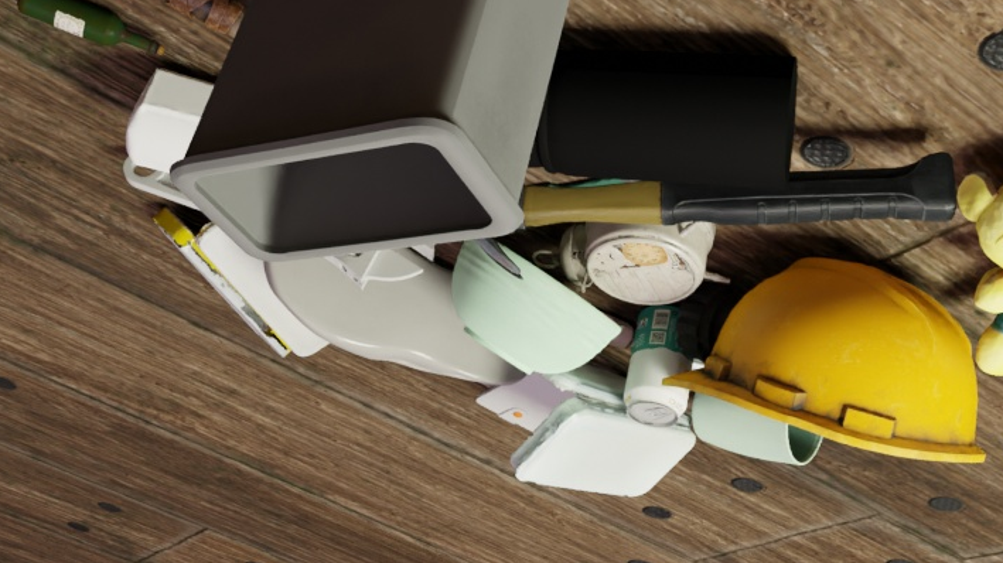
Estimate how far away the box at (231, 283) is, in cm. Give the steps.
Edges: (166, 208), (305, 357)
Real span across the view ≈ 19.1 cm
Span in pixels = sqrt((305 - 166)^2 + (357 - 208)^2) = 204 px
Focal length ≈ 1300 px
Distance from the camera = focal length * real span / span in pixels = 1300 * 19.1 / 204 = 121.7 cm
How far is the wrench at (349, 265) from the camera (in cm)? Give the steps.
Edges: (130, 185), (424, 271)
Real span across the view ≈ 25.5 cm
Span in pixels = sqrt((424 - 130)^2 + (271 - 185)^2) = 306 px
Distance from the camera = focal length * real span / span in pixels = 1300 * 25.5 / 306 = 108.3 cm
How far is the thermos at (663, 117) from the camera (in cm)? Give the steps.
Edges: (541, 112), (794, 122)
Real span across the view ≈ 17.0 cm
Span in pixels = sqrt((794 - 541)^2 + (122 - 112)^2) = 253 px
Distance from the camera = focal length * real span / span in pixels = 1300 * 17.0 / 253 = 87.4 cm
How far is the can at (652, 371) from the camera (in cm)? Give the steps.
Edges: (662, 306), (654, 426)
Real span across the view ≈ 10.5 cm
Span in pixels = sqrt((662 - 654)^2 + (426 - 306)^2) = 120 px
Distance from the camera = focal length * real span / span in pixels = 1300 * 10.5 / 120 = 113.8 cm
